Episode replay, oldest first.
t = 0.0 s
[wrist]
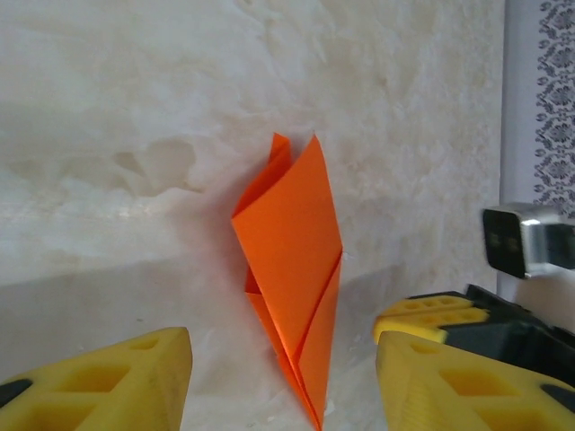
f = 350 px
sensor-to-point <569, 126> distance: 0.561 meters
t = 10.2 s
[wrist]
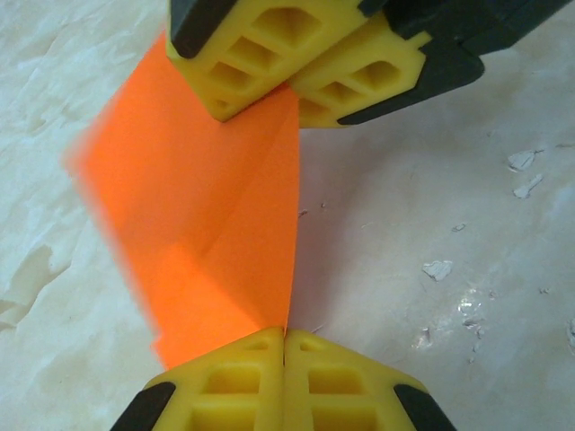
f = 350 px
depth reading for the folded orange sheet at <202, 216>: 0.124 meters
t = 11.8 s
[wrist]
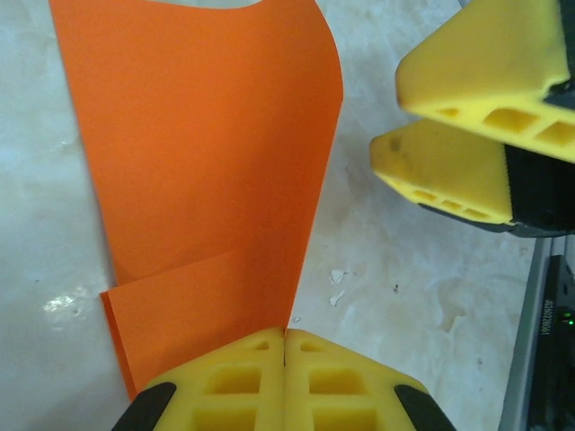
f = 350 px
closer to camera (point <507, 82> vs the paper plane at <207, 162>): Point <507, 82>
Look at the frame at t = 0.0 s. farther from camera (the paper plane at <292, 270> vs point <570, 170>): Point <570, 170>
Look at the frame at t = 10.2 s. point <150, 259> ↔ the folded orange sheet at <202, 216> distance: 0.034 meters
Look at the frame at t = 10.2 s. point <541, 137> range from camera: 0.118 meters
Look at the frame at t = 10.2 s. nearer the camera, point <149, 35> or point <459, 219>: Point <459, 219>
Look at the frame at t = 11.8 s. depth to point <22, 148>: 0.099 meters
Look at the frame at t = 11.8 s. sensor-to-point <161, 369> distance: 0.103 meters
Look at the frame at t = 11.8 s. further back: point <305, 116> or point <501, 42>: Point <305, 116>
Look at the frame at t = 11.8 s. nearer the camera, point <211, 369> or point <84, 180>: Point <211, 369>
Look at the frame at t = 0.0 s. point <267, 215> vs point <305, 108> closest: Point <267, 215>
